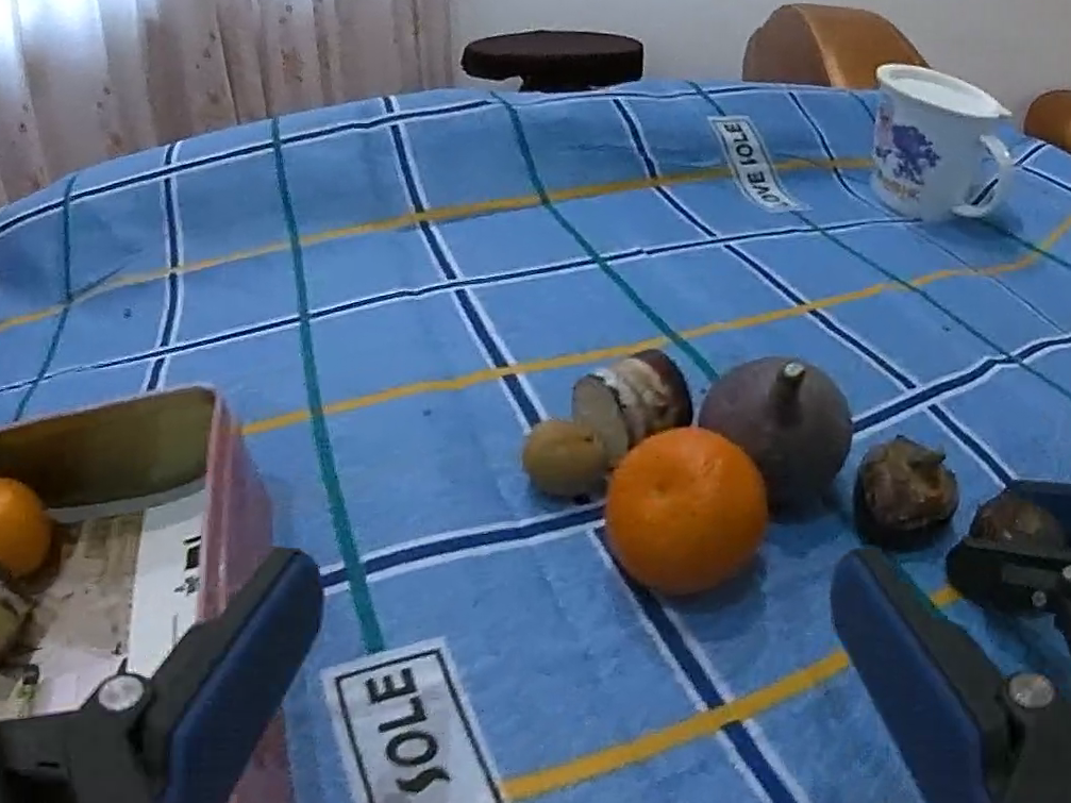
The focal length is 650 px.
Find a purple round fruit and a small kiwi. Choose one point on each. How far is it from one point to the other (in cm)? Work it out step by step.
Purple round fruit: at (776, 431), depth ~ 18.6 cm
Small kiwi: at (566, 456), depth ~ 20.4 cm
Offset in the image plane ~ 6.3 cm
Depth offset = 20.4 - 18.6 = 1.8 cm
Distance = sqrt(offset in the image plane**2 + depth offset**2) = sqrt(6.3**2 + 1.8**2) = 6.6 cm
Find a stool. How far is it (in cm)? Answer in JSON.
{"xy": [552, 55], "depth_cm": 183.9}
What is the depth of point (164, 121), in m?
1.092
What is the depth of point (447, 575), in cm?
18.5
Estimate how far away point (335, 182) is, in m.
0.368
